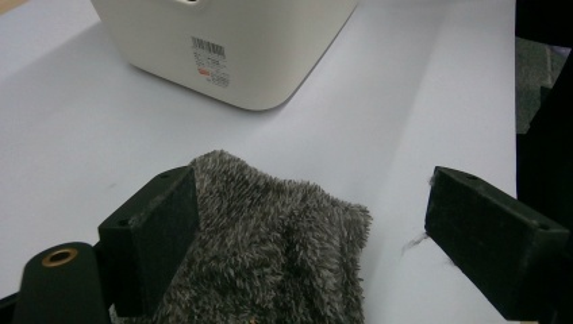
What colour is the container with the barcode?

The container is off-white.

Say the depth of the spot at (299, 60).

Roughly 223 mm

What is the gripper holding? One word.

Nothing

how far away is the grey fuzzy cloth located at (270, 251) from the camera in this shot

Roughly 145 mm

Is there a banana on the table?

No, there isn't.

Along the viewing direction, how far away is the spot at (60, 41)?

Roughly 291 mm

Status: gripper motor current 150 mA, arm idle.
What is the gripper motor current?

The gripper motor current is 150 mA.

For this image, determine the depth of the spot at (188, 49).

Roughly 205 mm

